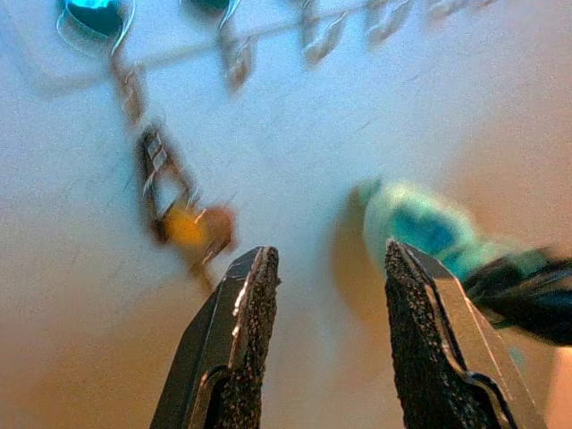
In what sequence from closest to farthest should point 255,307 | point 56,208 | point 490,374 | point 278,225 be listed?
point 490,374 < point 255,307 < point 56,208 < point 278,225

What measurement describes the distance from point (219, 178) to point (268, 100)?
0.138ft

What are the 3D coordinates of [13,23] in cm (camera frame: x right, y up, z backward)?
(-8.5, 5.9, -11.2)

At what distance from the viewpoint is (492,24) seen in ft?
0.730

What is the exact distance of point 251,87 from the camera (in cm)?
16.0

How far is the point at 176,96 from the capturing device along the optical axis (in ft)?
0.471

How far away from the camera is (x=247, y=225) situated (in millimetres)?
177

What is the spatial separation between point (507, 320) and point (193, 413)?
139 mm

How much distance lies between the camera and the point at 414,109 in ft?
0.695

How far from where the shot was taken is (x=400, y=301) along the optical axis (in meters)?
0.090

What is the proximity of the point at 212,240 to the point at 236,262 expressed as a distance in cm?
6.8

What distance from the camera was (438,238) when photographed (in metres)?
0.172

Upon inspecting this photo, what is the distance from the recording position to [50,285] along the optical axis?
139 mm

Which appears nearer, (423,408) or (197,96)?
(423,408)

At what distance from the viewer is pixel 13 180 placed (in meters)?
0.125

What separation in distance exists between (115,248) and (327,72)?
0.125 meters

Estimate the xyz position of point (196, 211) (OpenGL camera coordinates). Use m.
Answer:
(-0.041, 0.001, -0.159)

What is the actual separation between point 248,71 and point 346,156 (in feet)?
0.233

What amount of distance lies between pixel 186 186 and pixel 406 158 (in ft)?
0.436

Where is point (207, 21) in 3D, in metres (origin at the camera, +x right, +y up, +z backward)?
(-0.032, 0.075, -0.141)

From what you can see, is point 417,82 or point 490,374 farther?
point 417,82

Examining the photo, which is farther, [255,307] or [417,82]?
[417,82]

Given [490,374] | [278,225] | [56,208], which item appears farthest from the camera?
[278,225]
